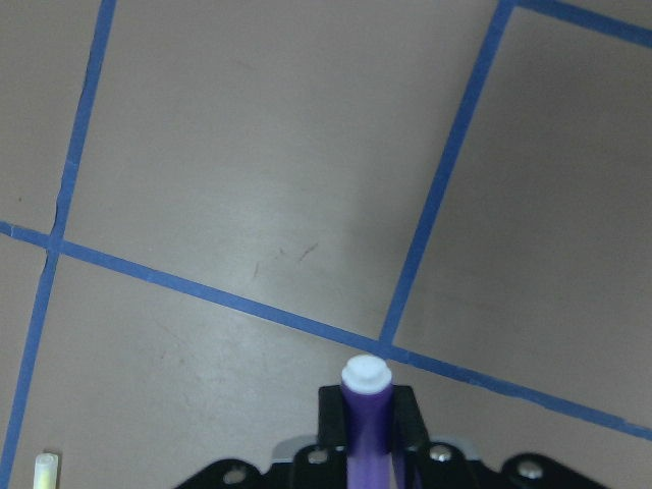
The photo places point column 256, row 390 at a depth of 34.0 centimetres.
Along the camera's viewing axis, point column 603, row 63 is 29.2 centimetres out.
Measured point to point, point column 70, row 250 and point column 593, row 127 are 35.9 centimetres apart.
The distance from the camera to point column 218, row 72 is 30.7 centimetres.
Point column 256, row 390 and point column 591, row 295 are 24.0 centimetres apart.
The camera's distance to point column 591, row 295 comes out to 31.5 centimetres.
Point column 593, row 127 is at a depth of 29.9 centimetres.
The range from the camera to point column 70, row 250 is 33.2 centimetres.
